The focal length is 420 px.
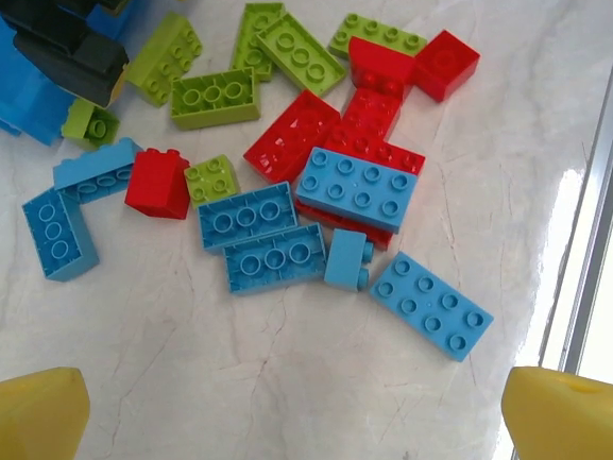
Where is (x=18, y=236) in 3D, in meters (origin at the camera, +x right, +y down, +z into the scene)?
(-0.228, 0.005, 0.320)

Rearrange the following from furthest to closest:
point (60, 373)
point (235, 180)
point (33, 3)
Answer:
point (235, 180) > point (33, 3) > point (60, 373)

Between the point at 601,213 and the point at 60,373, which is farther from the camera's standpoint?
the point at 601,213

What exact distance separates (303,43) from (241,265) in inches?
6.64

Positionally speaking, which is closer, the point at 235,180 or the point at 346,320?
the point at 346,320

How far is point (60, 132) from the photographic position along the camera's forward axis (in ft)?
1.032

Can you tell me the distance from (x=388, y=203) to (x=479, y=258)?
2.92 inches

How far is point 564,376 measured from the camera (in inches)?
3.35

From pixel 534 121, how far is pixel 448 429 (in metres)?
0.201

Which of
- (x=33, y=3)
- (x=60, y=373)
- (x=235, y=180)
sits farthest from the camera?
(x=235, y=180)

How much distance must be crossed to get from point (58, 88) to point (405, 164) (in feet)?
0.830

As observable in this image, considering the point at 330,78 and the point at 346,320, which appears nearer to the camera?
the point at 346,320

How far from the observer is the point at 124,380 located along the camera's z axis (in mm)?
276

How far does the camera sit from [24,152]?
340 mm

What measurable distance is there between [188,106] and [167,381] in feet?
0.635

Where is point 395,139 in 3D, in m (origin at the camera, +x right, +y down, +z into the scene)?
(0.061, -0.062, 0.290)

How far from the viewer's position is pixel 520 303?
0.820 feet

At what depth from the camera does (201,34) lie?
341 mm

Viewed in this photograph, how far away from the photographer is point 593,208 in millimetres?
257

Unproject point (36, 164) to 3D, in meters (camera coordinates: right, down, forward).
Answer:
(-0.223, -0.055, 0.335)

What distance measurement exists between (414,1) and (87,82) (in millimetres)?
240

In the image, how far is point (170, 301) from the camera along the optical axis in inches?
11.22

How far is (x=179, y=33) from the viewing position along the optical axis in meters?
0.310
